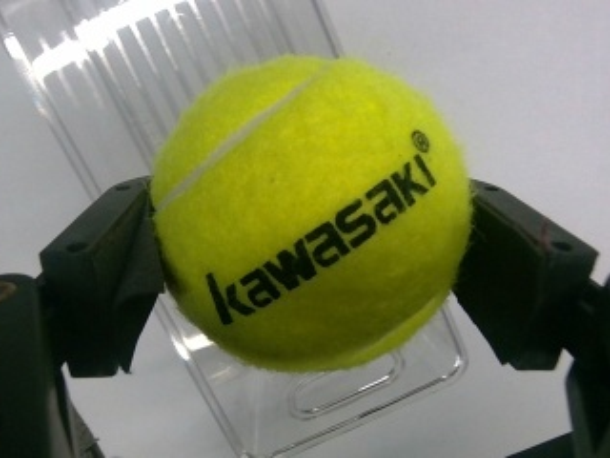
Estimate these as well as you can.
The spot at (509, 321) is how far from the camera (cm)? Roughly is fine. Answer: 9 cm from the camera.
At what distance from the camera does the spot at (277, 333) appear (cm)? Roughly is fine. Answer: 8 cm or so.
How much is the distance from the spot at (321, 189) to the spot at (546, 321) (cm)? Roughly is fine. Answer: Estimated: 5 cm.
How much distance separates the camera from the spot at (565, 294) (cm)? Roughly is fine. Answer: That's 8 cm.
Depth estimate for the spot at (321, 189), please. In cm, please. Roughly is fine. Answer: I'd estimate 7 cm.
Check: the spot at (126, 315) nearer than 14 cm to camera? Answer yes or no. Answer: yes
